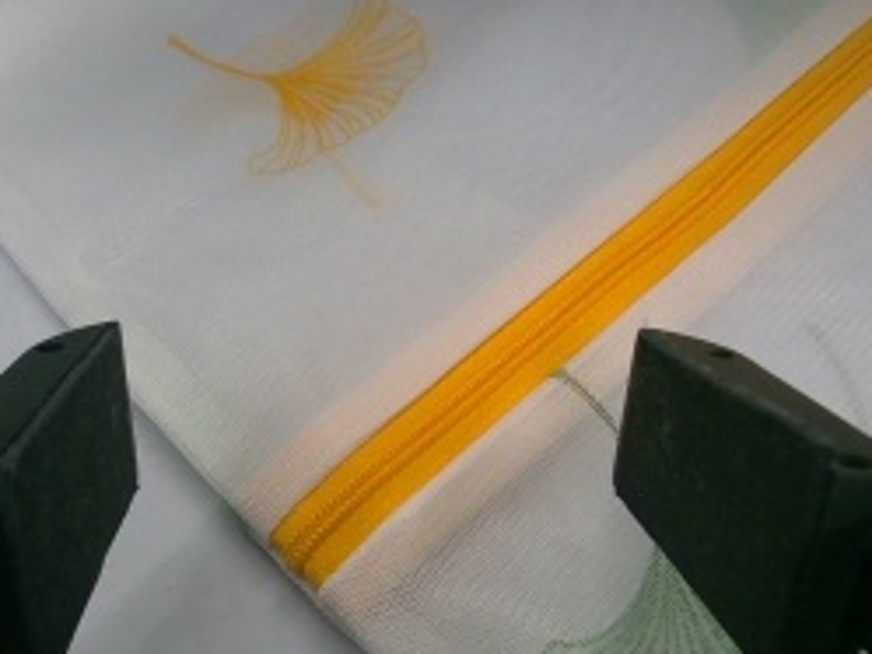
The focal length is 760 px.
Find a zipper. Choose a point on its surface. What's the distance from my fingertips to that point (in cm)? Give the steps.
Where the fingertips would meet: pixel (359, 362), depth ≈ 10.8 cm
Zipper: pixel (383, 473), depth ≈ 12.8 cm
Ahead = object depth − fingertip depth = 12.8 − 10.8 = 2.0 cm
Right of the fingertips ≈ 0.5 cm
Down from the fingertips ≈ 1.8 cm
Total distance = √(ahead² + right² + down²) = √(2.0² + 0.5² + 1.8²) = 2.7 cm
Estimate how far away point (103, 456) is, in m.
0.092
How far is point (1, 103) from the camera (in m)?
0.180
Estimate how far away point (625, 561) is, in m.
0.118
